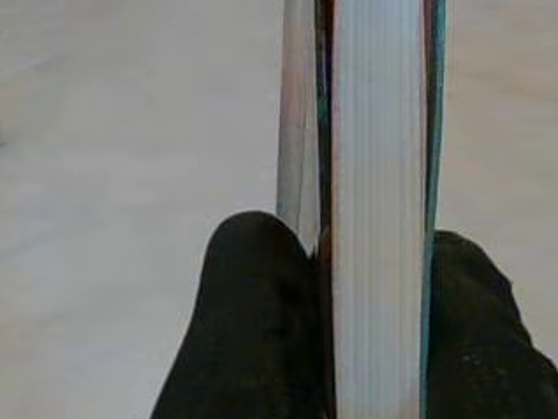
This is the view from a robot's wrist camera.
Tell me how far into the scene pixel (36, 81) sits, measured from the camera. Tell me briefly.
About 56.8 cm.
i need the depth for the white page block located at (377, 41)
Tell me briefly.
Maybe 6.8 cm.
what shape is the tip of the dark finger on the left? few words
rounded, like a dome
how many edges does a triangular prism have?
A triangular prism has nine edges.
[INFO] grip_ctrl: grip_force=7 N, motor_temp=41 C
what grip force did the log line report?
The log reports a grip force of 7 N.
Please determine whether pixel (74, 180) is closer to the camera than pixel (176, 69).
yes
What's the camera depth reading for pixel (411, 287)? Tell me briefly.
6.6 cm.
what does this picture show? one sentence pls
A book is held edge-on between two dark gripper fingers over a pale, plain surface.
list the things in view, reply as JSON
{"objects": ["book", "dark gripper fingers", "pale surface"]}
